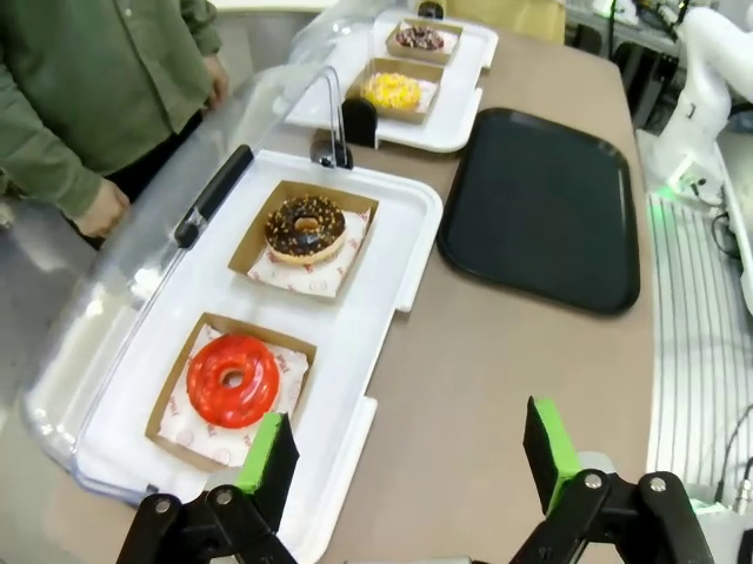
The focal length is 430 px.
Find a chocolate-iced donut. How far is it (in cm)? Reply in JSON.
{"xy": [304, 229], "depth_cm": 47.9}
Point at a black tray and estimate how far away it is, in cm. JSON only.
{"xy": [539, 217], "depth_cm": 52.8}
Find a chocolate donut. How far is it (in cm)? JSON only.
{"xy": [425, 38], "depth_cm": 72.1}
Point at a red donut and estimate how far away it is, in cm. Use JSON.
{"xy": [228, 405], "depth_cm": 35.7}
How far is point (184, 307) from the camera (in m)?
0.45
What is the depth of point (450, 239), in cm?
50.5
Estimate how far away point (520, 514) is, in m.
0.34
